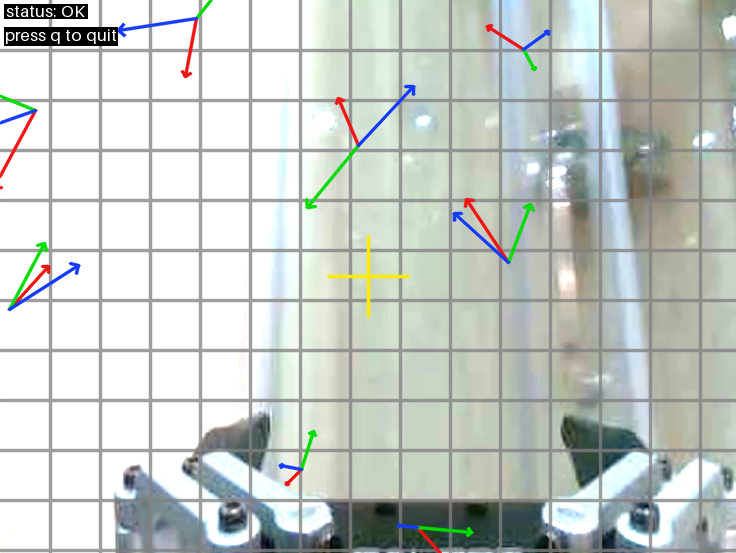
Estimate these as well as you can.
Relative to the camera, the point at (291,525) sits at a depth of 134 mm.
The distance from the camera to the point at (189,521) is 142 mm.
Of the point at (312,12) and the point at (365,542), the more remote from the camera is the point at (312,12).
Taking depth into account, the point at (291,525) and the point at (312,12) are 826 mm apart.
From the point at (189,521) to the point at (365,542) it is 40 mm.
